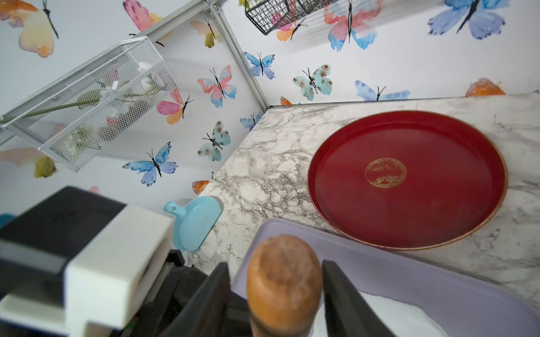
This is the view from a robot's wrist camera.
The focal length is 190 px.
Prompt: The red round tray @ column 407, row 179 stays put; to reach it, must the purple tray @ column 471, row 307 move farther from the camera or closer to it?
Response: farther

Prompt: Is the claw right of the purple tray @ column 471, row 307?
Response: no

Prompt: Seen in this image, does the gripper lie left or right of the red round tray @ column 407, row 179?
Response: left

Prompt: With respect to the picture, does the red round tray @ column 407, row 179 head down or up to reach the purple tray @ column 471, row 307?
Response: down

